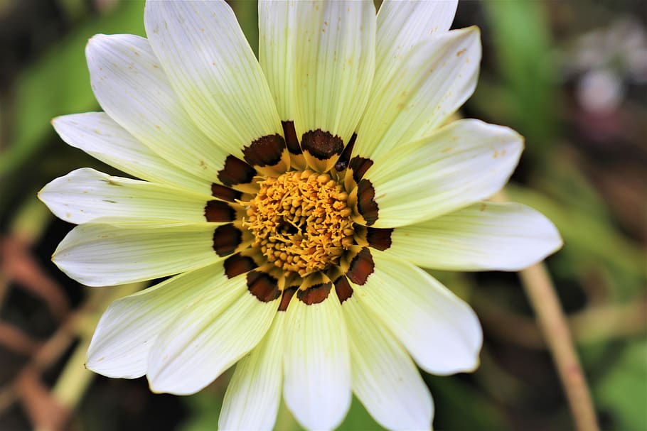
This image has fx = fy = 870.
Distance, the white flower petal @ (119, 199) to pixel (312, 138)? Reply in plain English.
I get 3.0 centimeters.
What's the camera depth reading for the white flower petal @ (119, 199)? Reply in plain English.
About 12.6 centimeters.
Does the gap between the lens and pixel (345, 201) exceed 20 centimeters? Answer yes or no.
no
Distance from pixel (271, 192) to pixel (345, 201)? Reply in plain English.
I'd say 1.2 centimeters.
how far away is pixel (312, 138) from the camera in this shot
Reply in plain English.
13.2 centimeters, roughly.
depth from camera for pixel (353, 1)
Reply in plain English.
Somewhere near 11.5 centimeters.
